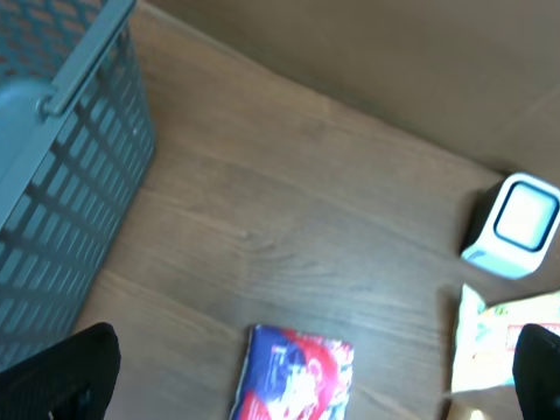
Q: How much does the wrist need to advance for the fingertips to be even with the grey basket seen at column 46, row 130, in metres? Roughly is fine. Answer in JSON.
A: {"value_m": 0.18}
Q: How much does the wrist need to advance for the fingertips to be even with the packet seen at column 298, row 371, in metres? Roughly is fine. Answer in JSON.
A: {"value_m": 0.23}
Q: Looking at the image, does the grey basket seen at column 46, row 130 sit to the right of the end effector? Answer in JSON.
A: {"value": false}
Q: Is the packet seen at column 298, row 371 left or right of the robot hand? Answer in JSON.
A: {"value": "left"}
